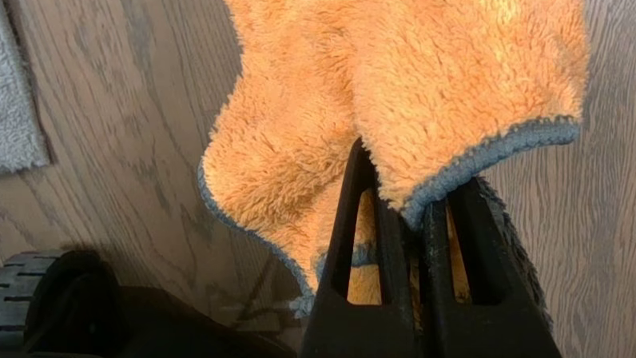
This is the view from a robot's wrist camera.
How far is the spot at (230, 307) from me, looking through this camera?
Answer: 575 millimetres
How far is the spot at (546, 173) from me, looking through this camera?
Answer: 448 millimetres
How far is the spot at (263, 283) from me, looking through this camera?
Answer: 555 millimetres
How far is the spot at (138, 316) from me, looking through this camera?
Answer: 585 millimetres
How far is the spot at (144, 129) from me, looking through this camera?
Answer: 497 millimetres
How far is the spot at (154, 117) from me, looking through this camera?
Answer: 490 millimetres
